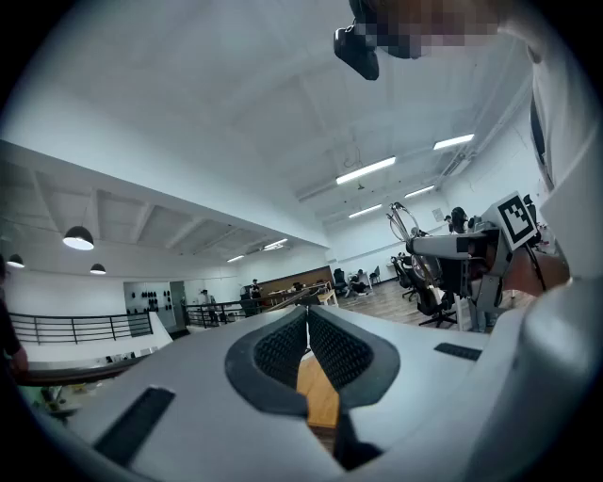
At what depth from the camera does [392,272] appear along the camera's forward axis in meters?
4.89

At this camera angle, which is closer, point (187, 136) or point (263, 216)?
point (187, 136)

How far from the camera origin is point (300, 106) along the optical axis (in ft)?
5.80

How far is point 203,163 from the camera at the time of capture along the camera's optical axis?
4.060 feet

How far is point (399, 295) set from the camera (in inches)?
132.42

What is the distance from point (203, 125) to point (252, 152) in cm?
99.1

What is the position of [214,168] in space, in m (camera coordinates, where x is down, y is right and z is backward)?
(-0.807, -0.991, -1.365)

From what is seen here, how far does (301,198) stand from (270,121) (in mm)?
2099

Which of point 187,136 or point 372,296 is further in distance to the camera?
point 372,296

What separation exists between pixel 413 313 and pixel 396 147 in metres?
3.77

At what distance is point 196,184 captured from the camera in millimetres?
1128

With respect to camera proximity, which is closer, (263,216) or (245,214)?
(245,214)

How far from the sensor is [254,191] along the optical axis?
2.01 meters

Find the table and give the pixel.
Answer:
[319, 395]

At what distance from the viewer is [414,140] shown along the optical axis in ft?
8.34

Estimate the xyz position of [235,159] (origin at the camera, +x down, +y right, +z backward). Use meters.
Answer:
(-1.109, -0.928, -1.722)

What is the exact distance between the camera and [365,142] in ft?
8.54

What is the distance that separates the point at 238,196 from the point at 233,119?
1.36 meters
